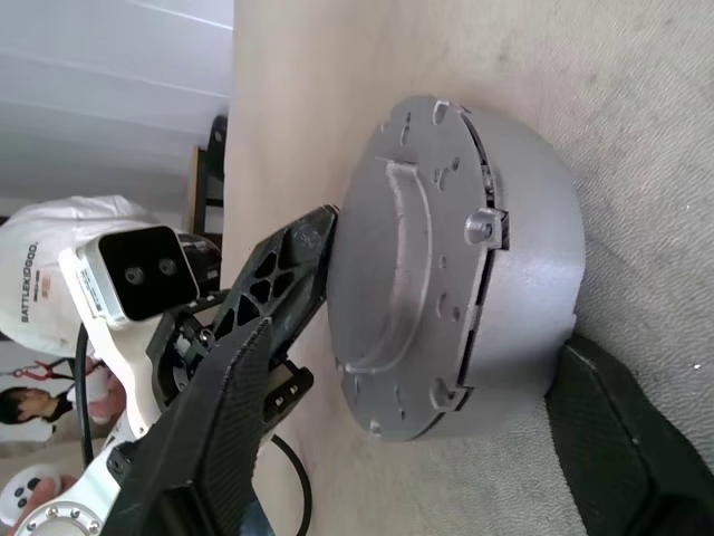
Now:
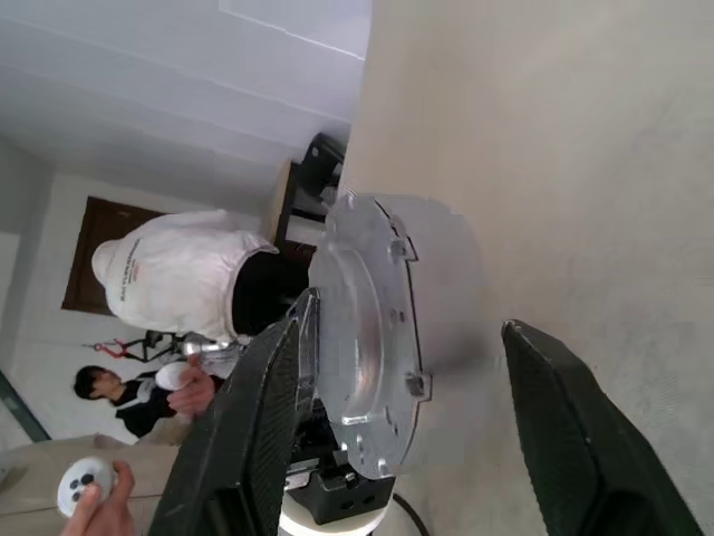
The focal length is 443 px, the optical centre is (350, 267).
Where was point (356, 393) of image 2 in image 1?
moved
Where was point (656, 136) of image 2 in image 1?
[383, 30]
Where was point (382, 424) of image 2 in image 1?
moved
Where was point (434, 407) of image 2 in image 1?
moved
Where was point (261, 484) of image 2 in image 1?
on the gripper
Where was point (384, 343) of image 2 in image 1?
moved
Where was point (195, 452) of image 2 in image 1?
on the gripper
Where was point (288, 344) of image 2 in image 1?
on the gripper
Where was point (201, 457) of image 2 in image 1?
on the gripper
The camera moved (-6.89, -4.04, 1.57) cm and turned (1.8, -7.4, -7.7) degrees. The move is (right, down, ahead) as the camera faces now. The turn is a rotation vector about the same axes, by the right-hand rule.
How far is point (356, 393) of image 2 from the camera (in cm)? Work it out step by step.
In image 1: it moved, so can't triangulate
Estimated depth: about 11.1 cm
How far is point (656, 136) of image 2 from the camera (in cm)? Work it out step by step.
In image 1: (383, 30)
Lens distortion: small
Corrected for the turn = (383, 30) rotated by (-1.8, 7.4, 7.7) degrees = (471, 53)
Parallax in x = 471 - 656 = -185 px
Pixels from centre = 471 - 350 = 121 px
Depth = (focal length * move right - pixels from centre * move ahead) / parallax = (443 * (-6.89) - 121 * 1.57) / (-185) = (-3052.27 - 189.97) / (-185) = -3242.24 / (-185) = 17.5 cm
